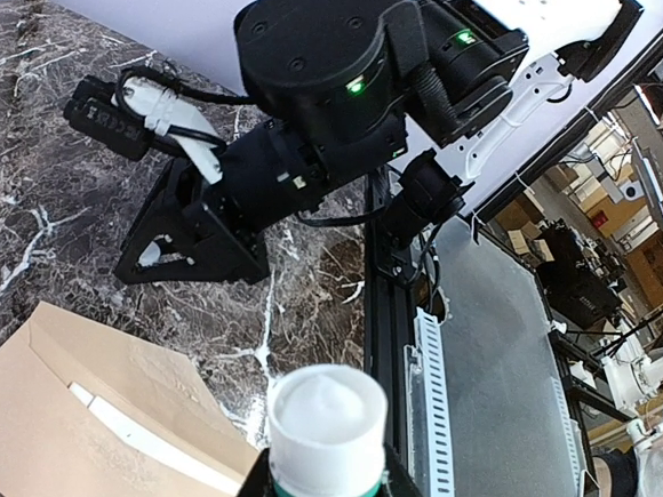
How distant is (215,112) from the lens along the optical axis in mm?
518

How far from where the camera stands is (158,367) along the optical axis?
23.5 centimetres

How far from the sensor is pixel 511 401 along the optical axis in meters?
0.510

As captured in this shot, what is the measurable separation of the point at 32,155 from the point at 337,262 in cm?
36.1

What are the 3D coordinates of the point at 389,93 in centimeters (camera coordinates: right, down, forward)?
(2.6, -6.9, 16.5)

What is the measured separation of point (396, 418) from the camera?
37.2 cm

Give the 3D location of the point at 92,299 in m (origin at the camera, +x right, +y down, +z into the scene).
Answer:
(-0.185, 0.039, 0.264)

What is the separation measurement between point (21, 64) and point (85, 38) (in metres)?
0.135

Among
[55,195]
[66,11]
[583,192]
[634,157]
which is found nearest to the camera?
[55,195]

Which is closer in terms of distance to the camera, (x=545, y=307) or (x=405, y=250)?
(x=405, y=250)

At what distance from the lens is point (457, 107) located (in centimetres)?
19.5

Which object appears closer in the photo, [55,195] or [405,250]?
[55,195]

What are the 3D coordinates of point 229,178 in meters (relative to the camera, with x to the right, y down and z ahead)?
(-0.056, -0.038, 0.208)

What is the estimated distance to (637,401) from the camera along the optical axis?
2.387ft

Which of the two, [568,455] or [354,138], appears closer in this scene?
[354,138]

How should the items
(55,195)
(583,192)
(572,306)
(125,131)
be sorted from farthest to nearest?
1. (583,192)
2. (572,306)
3. (55,195)
4. (125,131)

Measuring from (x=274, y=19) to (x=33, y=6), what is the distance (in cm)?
61.8

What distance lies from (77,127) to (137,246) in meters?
0.080

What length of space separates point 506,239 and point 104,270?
350.6 cm

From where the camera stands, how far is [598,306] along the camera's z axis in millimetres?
3140

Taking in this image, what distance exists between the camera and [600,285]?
297.5cm

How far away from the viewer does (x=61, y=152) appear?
0.320 m

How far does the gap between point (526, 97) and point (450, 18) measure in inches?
9.06
